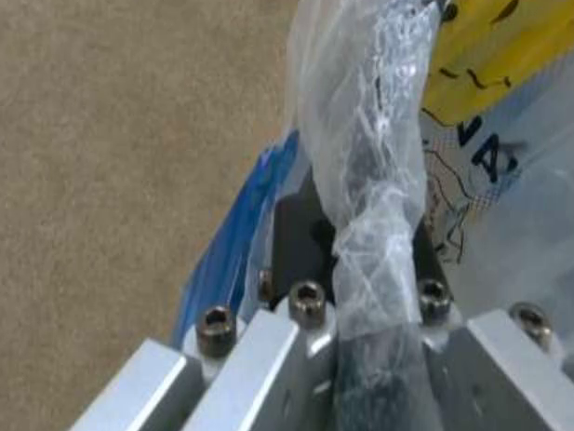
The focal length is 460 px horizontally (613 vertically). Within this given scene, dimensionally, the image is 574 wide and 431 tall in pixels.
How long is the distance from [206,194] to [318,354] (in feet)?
1.154

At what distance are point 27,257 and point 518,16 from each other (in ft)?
1.221

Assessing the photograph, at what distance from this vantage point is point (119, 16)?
0.449 m

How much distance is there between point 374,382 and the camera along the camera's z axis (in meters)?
0.094

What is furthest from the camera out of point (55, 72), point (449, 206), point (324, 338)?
point (55, 72)

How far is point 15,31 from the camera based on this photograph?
0.412 m

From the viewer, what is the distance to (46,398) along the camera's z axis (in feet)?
1.162

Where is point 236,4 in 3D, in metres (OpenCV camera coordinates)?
(-0.055, -0.177, 0.498)

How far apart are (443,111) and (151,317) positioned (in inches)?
11.27

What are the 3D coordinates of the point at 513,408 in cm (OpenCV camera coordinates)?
(3.7, 2.4, 7.4)

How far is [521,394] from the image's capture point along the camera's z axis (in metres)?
0.071

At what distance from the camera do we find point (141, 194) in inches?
16.33

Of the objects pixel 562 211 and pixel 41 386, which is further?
pixel 41 386

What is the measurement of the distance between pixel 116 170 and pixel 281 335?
0.363 metres

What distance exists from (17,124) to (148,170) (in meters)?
0.113

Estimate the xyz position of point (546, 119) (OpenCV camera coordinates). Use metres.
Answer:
(0.116, -0.032, 0.197)

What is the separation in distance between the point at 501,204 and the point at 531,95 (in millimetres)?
52

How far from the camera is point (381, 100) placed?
0.344 feet

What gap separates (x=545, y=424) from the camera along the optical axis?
0.218 ft

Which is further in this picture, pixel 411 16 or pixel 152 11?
pixel 152 11

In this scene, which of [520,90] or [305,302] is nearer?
[305,302]

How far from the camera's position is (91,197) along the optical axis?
1.311 ft

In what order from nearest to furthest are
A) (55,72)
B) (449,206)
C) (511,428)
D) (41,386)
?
(511,428) → (449,206) → (41,386) → (55,72)
